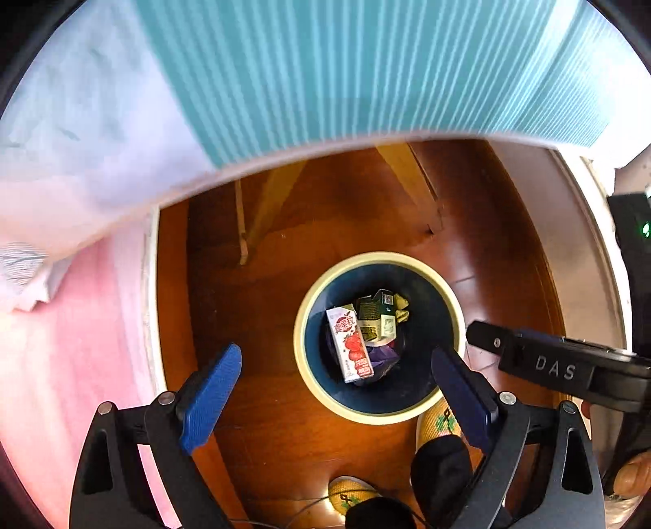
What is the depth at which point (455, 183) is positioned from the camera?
0.673 metres

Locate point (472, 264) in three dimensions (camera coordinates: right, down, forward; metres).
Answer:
(0.374, -0.038, 0.611)

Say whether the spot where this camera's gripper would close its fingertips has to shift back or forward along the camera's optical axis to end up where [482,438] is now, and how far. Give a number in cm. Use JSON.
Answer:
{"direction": "back", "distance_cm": 7.3}

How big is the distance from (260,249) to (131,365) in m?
0.437

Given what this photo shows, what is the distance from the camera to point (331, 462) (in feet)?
1.625

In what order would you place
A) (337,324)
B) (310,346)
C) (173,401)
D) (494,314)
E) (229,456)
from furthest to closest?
(494,314) → (229,456) → (337,324) → (310,346) → (173,401)

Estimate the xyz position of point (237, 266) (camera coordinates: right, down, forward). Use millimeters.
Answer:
(-248, -29, 599)

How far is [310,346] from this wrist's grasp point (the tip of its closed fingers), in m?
0.243

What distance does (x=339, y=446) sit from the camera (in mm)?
508

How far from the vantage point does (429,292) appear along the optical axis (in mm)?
382

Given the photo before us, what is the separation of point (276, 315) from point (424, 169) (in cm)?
60.2

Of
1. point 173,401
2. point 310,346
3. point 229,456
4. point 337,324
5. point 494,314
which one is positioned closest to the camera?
point 173,401

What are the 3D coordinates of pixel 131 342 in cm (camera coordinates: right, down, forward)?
(-25.7, 8.0, 22.8)

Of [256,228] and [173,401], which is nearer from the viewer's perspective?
[173,401]

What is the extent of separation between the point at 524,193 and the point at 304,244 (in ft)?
2.195

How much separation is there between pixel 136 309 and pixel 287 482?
55.3 cm

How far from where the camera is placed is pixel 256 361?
1.816 feet

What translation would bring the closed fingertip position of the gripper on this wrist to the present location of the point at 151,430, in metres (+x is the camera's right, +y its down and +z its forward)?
(-0.054, 0.010, -0.083)

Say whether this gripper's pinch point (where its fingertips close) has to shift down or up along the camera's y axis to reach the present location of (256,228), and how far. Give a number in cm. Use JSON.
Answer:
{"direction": "up", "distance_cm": 12.9}

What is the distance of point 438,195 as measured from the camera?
0.659m

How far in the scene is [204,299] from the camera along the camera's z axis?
1.890 feet

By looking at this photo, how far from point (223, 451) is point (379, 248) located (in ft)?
2.222

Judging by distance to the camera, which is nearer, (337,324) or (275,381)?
(337,324)

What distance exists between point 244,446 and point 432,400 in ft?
1.617

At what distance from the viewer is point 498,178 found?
2.209ft

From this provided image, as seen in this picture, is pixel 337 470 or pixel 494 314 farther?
pixel 494 314

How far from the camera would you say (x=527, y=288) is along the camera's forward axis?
59.8 cm
